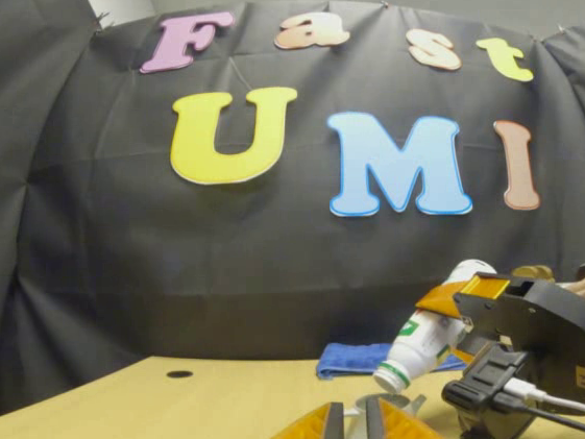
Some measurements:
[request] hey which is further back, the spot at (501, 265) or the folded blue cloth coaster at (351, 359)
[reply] The spot at (501, 265), by depth.
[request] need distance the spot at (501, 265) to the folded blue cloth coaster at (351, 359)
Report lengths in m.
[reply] approx 0.534m
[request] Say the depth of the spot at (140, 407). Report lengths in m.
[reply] I'd say 0.461m.
